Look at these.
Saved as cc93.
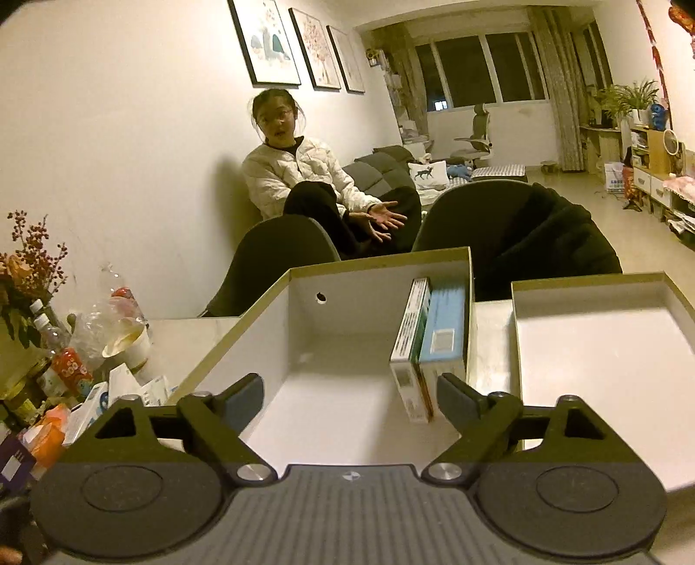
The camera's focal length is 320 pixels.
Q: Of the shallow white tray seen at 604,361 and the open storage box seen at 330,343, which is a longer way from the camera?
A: open storage box
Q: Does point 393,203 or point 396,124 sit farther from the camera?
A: point 396,124
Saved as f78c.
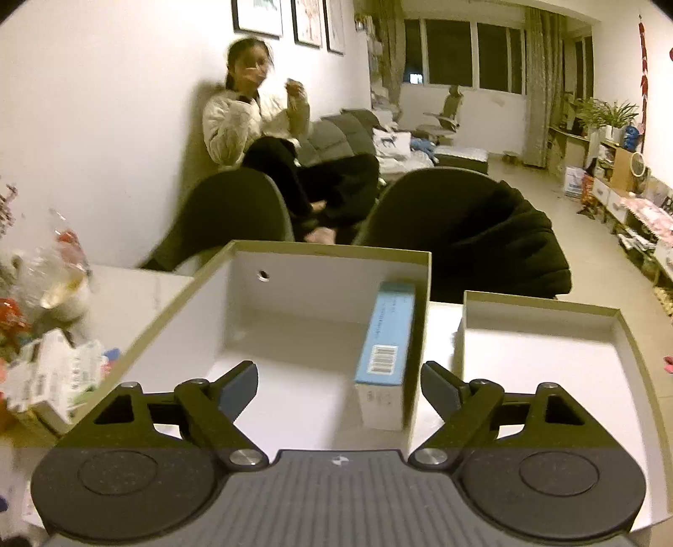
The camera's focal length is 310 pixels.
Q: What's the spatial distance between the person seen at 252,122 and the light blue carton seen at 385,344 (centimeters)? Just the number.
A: 106.7
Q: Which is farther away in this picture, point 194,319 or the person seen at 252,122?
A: person seen at 252,122
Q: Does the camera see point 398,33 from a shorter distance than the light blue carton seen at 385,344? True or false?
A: False
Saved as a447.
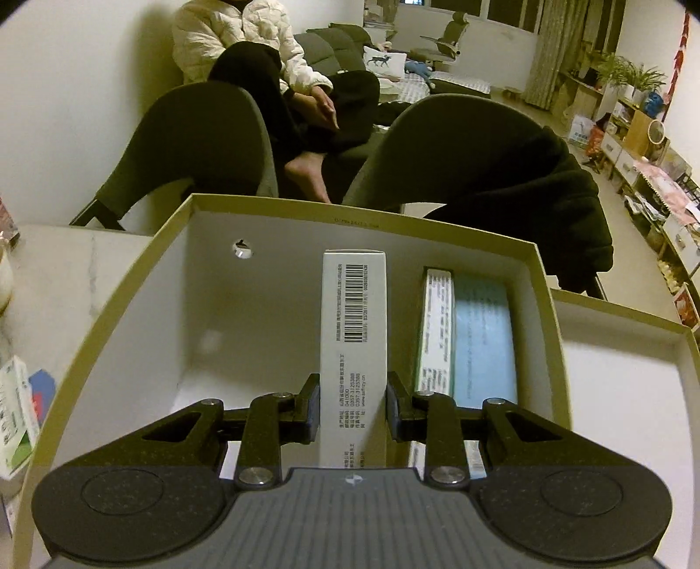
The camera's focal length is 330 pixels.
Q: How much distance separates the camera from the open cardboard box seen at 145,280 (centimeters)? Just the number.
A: 15.9
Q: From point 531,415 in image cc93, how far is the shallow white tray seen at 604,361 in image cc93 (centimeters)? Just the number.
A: 30.6
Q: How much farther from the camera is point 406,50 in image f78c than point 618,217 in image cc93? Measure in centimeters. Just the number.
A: 124.4
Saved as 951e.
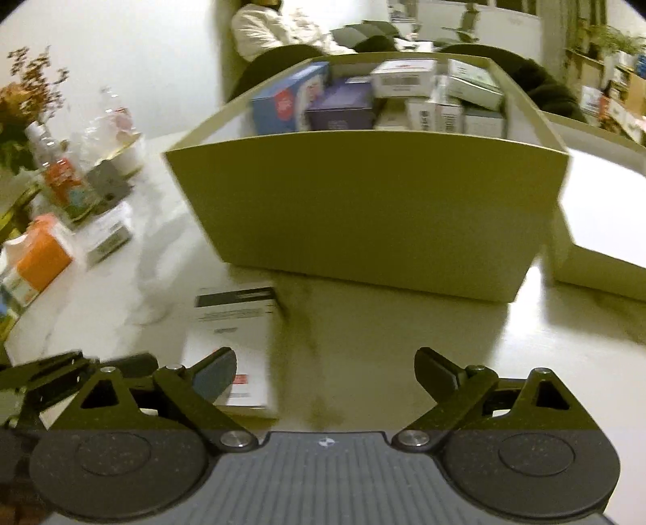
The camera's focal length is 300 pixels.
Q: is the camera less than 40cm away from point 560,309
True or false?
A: True
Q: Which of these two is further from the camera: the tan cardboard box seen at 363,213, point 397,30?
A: point 397,30
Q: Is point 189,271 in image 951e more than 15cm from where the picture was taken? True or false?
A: True
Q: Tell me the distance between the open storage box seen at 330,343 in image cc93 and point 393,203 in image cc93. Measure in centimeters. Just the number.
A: 87.2
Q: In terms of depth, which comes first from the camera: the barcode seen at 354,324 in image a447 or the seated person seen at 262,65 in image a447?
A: barcode
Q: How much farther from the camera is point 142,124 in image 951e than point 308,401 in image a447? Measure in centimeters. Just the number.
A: 59.9
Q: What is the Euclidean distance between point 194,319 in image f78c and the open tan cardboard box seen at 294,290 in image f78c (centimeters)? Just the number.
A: 13.3
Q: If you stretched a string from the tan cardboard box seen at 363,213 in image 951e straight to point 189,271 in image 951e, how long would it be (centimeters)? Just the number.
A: 17.6
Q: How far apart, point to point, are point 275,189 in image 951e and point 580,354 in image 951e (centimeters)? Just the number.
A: 22.7
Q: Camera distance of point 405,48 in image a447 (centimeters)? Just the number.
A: 295.2
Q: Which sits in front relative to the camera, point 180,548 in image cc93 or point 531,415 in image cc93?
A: point 180,548 in image cc93
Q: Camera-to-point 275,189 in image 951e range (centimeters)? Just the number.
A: 16.5
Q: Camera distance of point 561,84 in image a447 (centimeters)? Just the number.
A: 284.9
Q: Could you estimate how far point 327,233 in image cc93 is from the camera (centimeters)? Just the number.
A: 98.0
